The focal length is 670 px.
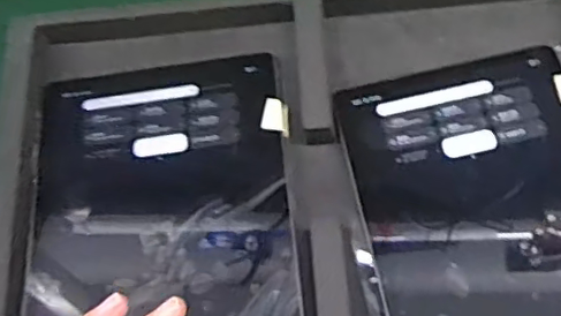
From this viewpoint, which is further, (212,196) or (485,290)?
(212,196)

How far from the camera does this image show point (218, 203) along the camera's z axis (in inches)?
17.81

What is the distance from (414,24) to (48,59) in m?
0.28

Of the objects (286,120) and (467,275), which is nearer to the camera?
(467,275)

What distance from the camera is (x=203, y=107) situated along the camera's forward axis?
49.3cm

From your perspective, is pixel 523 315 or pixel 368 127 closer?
pixel 523 315

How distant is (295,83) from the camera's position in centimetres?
47.9

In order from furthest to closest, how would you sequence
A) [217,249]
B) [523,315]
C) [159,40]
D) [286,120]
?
[159,40], [286,120], [217,249], [523,315]

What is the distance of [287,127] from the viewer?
1.553 ft

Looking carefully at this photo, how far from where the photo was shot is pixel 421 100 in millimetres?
469

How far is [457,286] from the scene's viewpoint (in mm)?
395

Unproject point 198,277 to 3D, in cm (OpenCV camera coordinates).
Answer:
(-4.9, 7.4, 42.0)

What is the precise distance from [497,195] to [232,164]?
17.9 centimetres

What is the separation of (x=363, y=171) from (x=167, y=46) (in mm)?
212

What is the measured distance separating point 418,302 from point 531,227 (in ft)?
0.30

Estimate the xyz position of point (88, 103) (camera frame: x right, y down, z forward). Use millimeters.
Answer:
(-137, -39, 515)

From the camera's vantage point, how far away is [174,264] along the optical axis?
0.43 meters

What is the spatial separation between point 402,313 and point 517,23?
0.24 meters

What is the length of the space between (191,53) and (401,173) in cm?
21.4

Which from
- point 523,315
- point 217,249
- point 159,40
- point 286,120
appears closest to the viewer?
point 523,315

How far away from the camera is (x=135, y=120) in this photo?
50.2cm

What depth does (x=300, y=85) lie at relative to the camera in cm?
47.7

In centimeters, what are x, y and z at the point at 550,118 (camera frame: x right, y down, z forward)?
(18.7, -2.8, 44.8)
